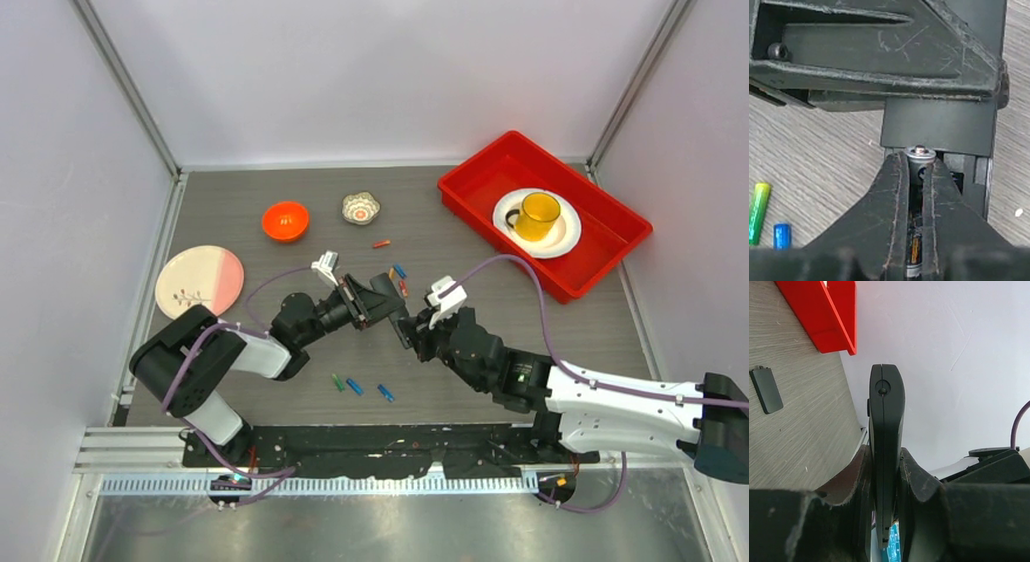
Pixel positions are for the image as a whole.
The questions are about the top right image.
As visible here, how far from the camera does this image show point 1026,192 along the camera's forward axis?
304 mm

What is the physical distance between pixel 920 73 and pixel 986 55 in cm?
2.2

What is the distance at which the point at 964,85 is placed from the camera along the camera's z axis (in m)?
0.14

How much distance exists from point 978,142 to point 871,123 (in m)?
0.20

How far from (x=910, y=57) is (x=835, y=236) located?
0.08 m

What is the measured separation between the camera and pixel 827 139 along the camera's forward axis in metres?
0.35

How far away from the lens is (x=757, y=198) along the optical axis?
0.34 metres

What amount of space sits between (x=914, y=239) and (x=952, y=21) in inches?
2.67

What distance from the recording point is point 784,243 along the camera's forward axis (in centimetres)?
32.1

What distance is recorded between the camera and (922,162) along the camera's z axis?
0.14 meters

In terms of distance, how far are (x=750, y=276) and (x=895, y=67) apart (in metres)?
0.12

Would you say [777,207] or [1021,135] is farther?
[777,207]

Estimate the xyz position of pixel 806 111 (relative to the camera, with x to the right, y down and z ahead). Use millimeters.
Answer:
(-61, -22, 363)

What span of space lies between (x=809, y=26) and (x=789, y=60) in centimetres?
1.3

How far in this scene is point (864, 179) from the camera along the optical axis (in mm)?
332

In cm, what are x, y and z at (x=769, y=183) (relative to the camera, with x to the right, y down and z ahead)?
(-8.5, 3.0, 34.7)

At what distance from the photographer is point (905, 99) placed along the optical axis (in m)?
0.16

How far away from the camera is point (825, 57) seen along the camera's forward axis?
0.16 meters

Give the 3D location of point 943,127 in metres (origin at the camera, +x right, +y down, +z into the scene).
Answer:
(0.017, -0.004, 0.153)
